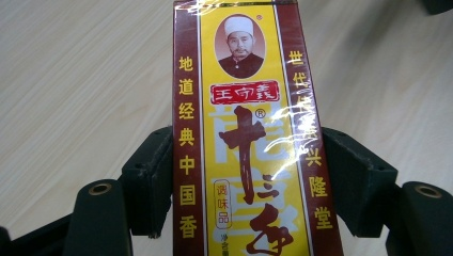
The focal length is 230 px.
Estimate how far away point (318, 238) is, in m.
0.070
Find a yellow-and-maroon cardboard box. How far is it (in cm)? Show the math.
Pixel: (253, 205)
Edges: (173, 128), (319, 128)
Apparent size = 319 − 173 = 146 px
Actual size ≈ 5.0 cm
Distance = focal length × actual size ÷ apparent size = 230 × 5.0 ÷ 146 = 7.9 cm
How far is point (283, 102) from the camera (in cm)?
8.2
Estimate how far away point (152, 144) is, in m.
0.079
